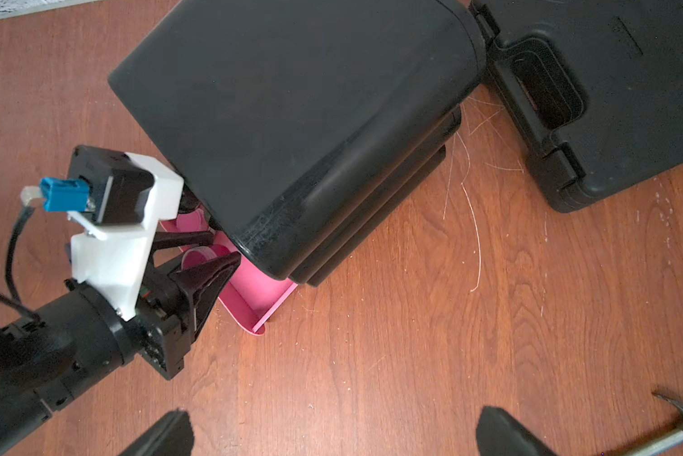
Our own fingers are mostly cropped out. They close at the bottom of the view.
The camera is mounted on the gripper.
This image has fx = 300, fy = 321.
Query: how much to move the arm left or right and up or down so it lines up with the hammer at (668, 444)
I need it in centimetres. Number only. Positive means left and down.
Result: (-30.1, +17.9)
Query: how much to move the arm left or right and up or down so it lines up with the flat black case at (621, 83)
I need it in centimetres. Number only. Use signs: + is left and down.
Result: (-25.4, -9.5)
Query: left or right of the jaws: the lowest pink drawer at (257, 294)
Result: left
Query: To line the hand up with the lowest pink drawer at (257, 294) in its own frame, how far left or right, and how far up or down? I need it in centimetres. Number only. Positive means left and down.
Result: (+9.8, +11.1)
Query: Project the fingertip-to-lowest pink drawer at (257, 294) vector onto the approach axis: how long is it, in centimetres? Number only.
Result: 24.1
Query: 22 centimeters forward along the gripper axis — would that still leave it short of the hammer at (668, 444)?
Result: Nope
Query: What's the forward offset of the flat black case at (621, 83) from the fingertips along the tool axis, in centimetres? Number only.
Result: 24.9
